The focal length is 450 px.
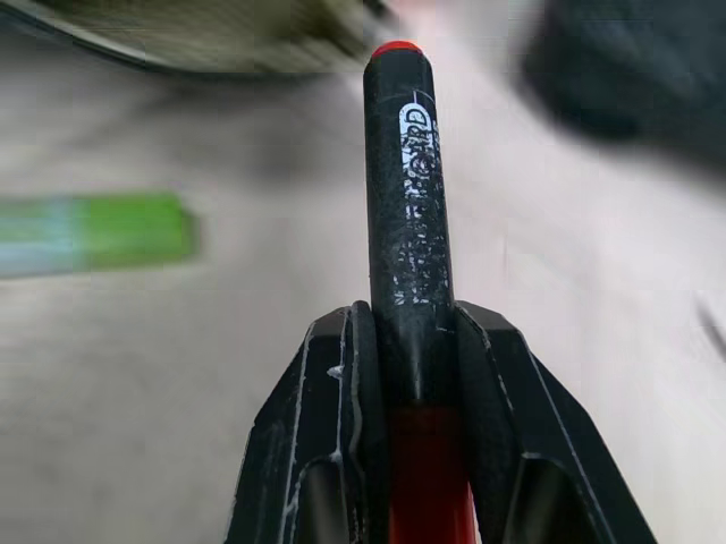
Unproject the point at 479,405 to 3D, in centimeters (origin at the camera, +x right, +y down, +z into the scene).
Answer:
(1.9, 2.1, 7.1)

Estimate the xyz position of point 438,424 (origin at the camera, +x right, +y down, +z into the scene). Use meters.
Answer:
(0.014, 0.027, 0.078)

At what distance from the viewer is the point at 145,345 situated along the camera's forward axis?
0.480 ft

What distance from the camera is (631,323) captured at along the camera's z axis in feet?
0.693

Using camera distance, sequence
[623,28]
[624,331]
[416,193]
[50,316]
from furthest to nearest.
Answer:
[623,28] → [624,331] → [50,316] → [416,193]

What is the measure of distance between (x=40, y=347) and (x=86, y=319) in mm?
15

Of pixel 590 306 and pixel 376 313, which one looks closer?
pixel 376 313

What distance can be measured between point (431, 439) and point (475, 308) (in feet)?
0.093

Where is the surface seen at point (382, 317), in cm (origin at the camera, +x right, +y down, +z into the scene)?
(0.5, 0.9, 8.9)

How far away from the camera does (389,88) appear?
0.105m

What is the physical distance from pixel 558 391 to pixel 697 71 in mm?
281

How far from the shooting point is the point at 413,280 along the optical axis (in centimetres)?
9.0

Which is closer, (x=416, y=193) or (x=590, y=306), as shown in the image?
(x=416, y=193)

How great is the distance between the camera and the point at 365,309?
9.3 cm

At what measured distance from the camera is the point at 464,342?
0.082 meters

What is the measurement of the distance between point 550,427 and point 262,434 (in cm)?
3.9

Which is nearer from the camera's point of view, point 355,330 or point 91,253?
point 355,330

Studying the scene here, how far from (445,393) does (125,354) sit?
110 millimetres

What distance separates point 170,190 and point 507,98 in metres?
0.229

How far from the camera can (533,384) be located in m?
0.064

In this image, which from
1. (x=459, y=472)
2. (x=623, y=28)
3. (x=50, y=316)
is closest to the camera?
(x=459, y=472)

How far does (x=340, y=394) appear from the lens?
63 millimetres

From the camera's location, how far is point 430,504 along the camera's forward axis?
75mm
